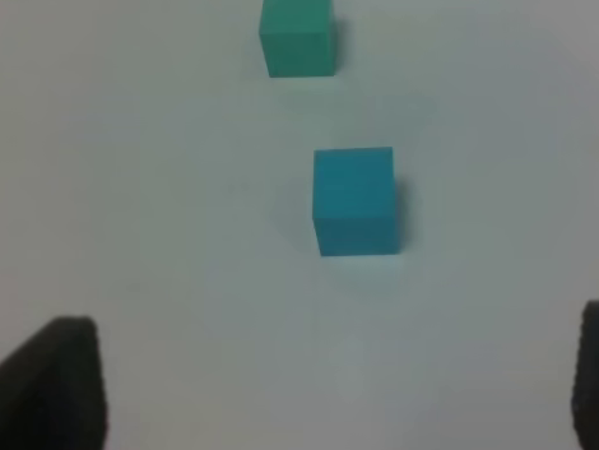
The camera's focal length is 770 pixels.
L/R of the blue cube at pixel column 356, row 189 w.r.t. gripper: right
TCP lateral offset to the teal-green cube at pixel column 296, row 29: left by 0.6 cm
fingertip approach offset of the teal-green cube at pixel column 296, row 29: 32.0 cm
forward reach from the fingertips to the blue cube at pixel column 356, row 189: 22.2 cm
